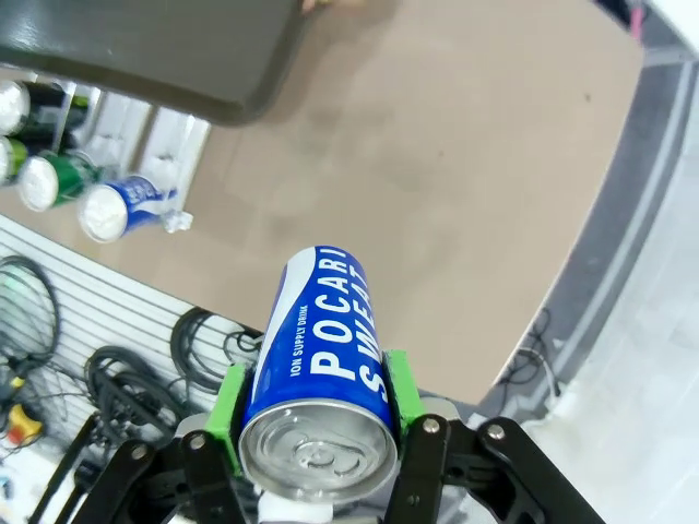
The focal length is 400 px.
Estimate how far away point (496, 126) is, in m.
0.430
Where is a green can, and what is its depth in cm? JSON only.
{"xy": [55, 179], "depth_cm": 28.5}
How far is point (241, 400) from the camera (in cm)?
12.0
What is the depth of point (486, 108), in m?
0.423
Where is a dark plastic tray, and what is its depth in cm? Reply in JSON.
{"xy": [208, 59], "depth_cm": 27.1}
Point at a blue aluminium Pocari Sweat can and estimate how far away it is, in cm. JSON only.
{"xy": [317, 437], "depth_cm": 10.8}
